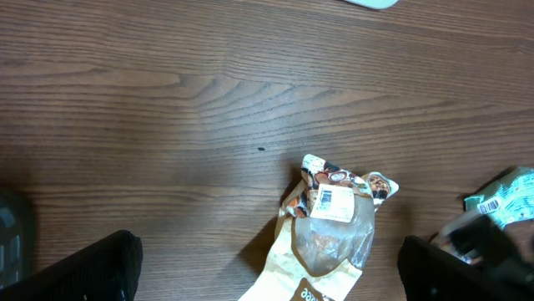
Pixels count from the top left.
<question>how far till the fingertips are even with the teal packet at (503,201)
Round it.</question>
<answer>Roughly 24 centimetres ahead of the tips.</answer>
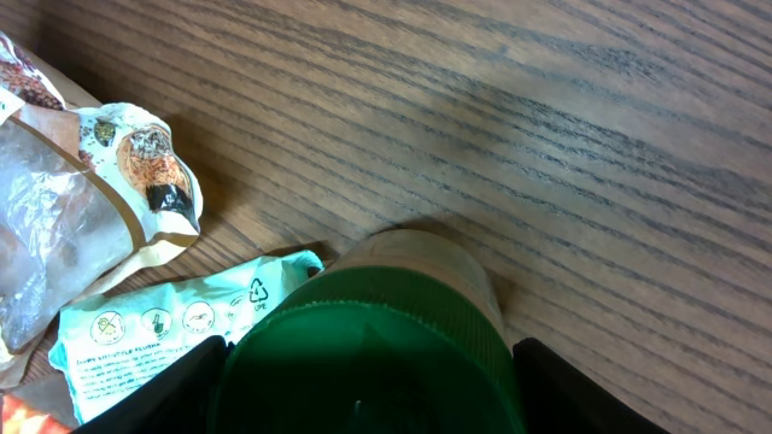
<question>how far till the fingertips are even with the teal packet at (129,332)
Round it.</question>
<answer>Roughly 5 centimetres ahead of the tips.</answer>
